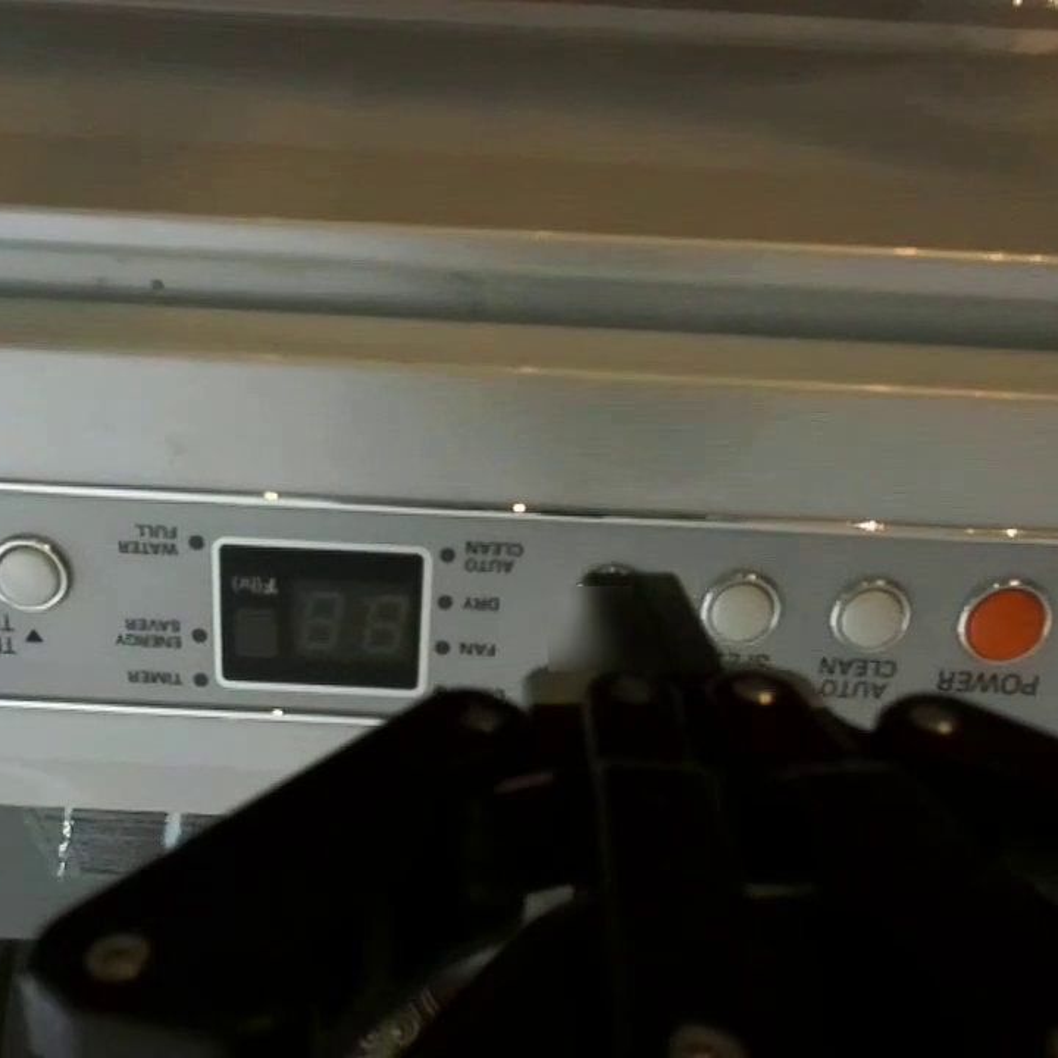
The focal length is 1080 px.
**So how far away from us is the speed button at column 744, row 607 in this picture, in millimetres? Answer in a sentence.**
From the lens, the speed button at column 744, row 607 is about 213 millimetres away.

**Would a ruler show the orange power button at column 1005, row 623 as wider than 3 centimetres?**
No

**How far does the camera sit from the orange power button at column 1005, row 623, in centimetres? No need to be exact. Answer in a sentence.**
The range from the camera to the orange power button at column 1005, row 623 is 21 centimetres.

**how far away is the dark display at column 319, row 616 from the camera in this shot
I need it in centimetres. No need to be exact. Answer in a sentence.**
The dark display at column 319, row 616 sits 21 centimetres from the camera.

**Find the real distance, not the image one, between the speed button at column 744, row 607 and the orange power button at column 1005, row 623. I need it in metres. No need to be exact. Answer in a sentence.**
The speed button at column 744, row 607 and the orange power button at column 1005, row 623 are 0.05 metres apart.

